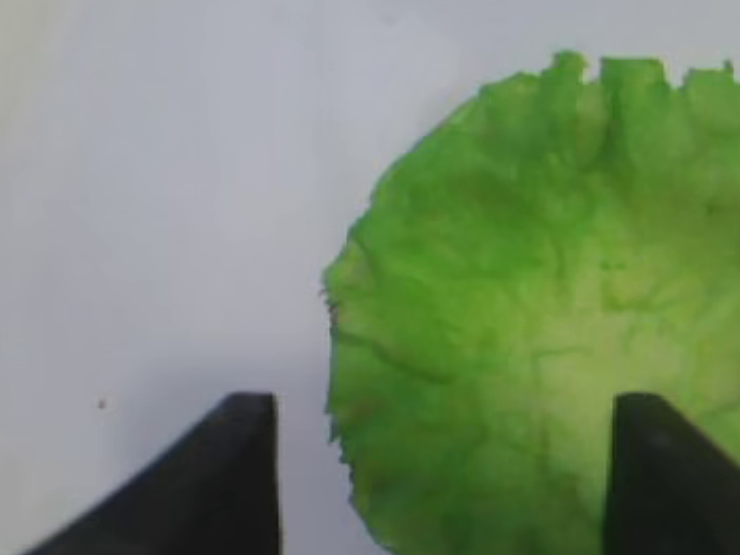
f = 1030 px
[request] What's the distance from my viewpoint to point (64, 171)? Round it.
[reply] 27 centimeters
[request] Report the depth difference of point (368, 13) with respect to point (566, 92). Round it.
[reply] 5 centimeters
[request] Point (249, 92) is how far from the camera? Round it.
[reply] 25 centimeters
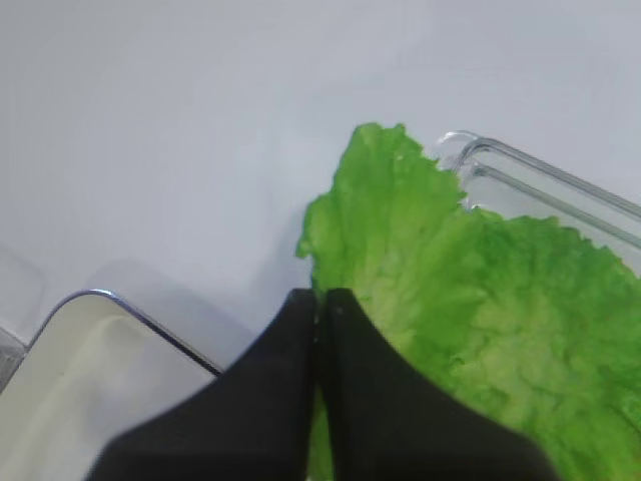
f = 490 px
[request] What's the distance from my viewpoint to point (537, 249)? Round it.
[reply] 20 centimeters
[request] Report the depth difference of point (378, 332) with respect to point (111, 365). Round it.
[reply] -18 centimeters
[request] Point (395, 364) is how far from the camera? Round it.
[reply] 8 centimeters
